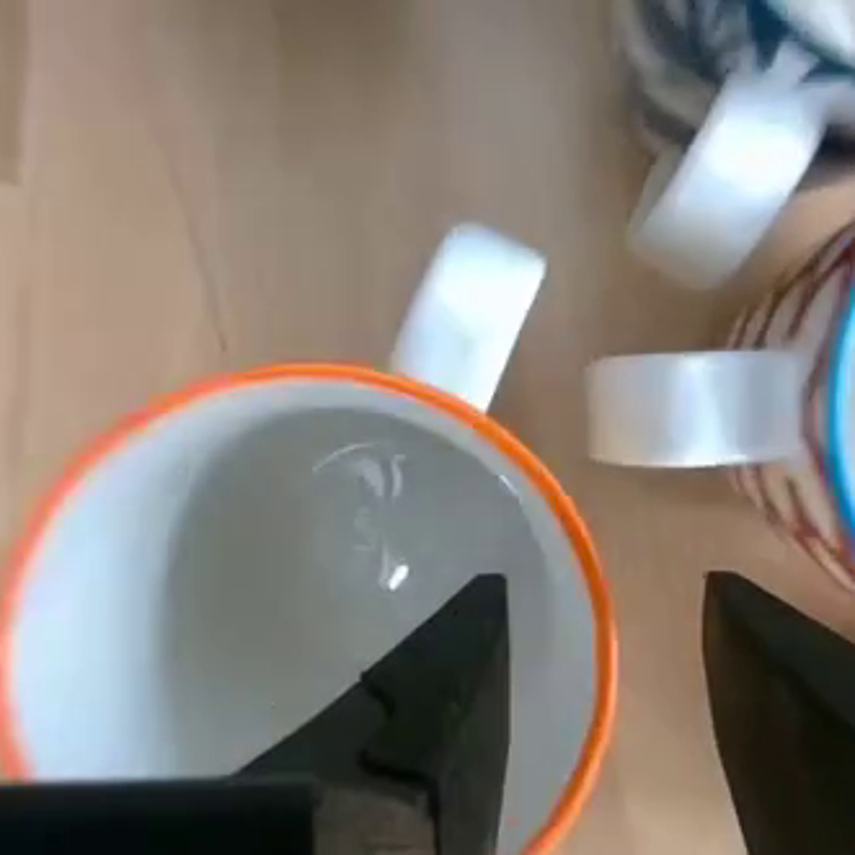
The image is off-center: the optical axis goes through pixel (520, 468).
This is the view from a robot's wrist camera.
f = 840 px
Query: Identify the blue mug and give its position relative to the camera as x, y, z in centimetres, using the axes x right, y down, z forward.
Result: (3.8, -5.5, 12.2)
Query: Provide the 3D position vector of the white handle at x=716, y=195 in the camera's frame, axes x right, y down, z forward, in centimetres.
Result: (2.8, -4.1, 12.8)
